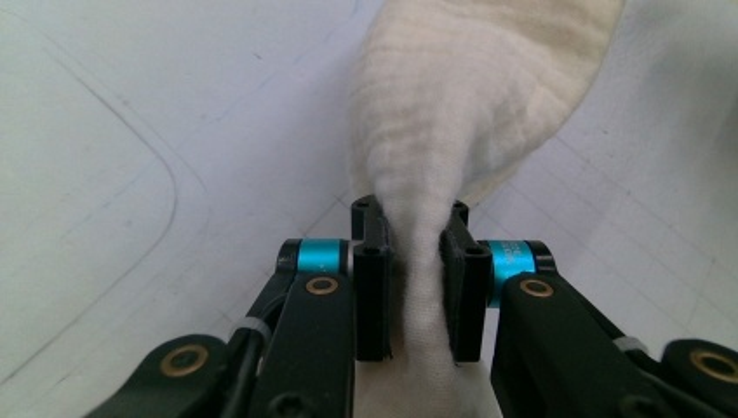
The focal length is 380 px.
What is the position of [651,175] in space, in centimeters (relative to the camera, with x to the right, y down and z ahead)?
(14.1, -1.7, 18.7)

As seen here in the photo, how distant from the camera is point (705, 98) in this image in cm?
21.6

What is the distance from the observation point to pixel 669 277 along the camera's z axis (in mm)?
168

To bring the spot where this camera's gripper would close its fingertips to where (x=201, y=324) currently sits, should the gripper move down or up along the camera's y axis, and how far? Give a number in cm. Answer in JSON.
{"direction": "down", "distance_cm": 3.1}

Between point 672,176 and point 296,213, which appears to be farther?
point 672,176

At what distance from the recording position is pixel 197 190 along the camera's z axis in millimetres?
141

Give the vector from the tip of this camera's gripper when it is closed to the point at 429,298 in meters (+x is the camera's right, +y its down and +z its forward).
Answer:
(0.005, 0.014, -0.023)

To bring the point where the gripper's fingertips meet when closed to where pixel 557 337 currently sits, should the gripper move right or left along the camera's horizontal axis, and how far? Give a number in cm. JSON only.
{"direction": "right", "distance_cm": 2.0}

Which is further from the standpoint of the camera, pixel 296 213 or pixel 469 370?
pixel 296 213

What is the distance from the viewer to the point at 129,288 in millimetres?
125

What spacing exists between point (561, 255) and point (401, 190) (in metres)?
0.100

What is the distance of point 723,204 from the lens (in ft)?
0.623

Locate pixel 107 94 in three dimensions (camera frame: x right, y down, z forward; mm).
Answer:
(-103, -45, 147)

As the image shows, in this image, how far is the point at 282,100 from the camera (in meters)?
0.162

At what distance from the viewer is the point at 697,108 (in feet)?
0.695

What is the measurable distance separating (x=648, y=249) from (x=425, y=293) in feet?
0.455

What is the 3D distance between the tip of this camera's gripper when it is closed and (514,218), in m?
0.072

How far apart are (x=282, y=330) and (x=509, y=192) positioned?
5.29 inches

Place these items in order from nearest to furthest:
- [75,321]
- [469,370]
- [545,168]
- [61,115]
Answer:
[469,370], [75,321], [61,115], [545,168]

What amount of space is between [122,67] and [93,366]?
0.374 ft

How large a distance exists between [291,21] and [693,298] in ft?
0.728

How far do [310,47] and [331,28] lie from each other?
0.016m

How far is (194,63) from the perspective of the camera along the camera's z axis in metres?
0.160

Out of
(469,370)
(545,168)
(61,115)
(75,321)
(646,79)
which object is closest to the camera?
(469,370)

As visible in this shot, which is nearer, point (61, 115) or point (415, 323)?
point (415, 323)

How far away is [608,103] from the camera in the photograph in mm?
200

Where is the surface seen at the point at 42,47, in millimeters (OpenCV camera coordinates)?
(-130, -64, 149)
